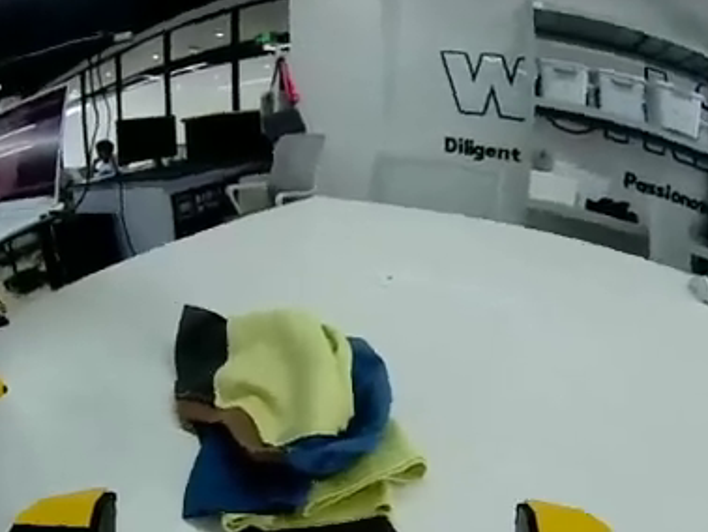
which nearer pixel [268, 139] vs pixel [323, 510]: pixel [323, 510]
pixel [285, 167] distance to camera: 245.1 centimetres
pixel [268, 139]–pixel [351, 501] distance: 276.9 centimetres
